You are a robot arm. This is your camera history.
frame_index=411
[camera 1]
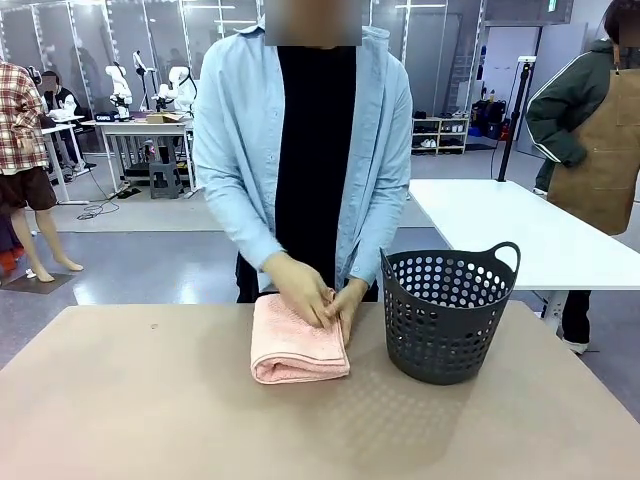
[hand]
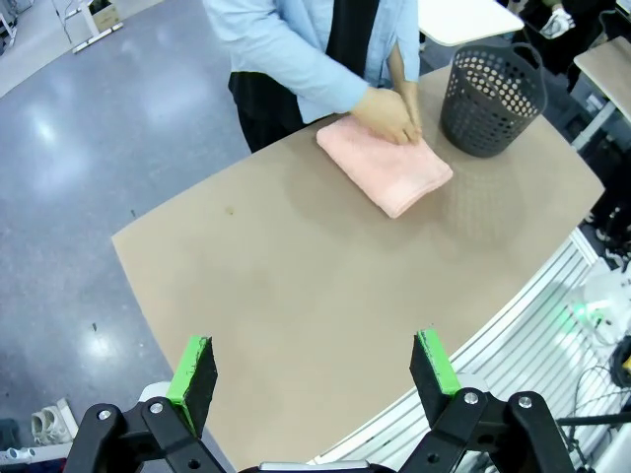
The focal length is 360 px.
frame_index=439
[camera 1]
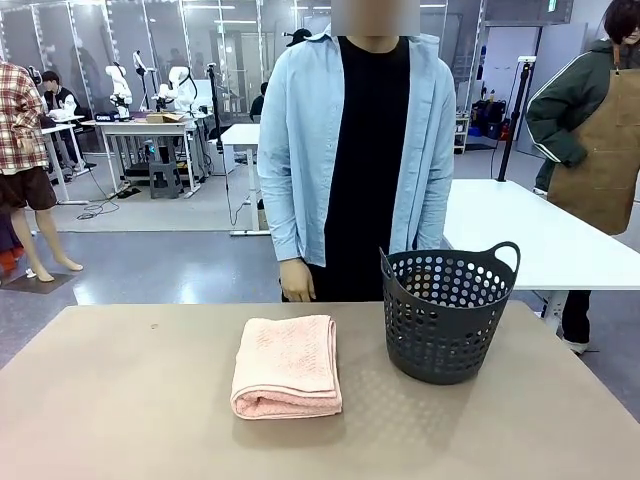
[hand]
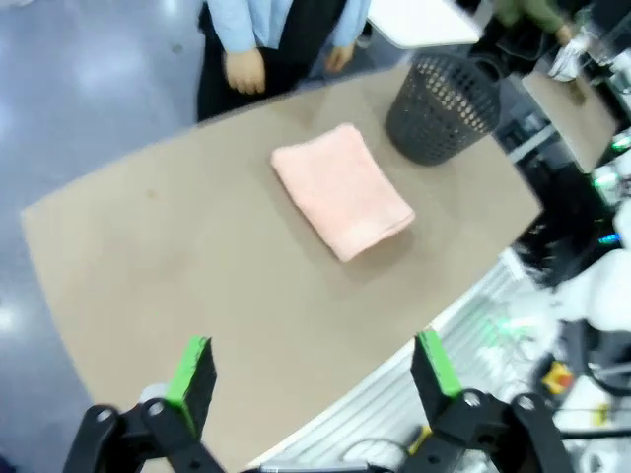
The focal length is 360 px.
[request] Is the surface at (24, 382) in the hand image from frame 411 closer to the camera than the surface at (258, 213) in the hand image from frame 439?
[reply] no
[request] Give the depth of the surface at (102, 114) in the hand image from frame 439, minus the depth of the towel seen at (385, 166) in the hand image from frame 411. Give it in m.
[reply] 0.84
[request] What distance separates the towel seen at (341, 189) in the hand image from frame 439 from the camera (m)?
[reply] 0.67
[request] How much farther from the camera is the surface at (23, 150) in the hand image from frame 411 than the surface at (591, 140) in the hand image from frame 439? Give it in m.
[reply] 0.28
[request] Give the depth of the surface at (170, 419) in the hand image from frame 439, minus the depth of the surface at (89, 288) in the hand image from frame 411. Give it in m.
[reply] -1.45
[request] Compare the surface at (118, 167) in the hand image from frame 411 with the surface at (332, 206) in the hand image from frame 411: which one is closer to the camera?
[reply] surface at (332, 206) in the hand image from frame 411
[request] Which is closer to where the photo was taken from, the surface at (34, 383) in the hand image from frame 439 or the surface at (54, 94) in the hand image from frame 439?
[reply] surface at (34, 383) in the hand image from frame 439
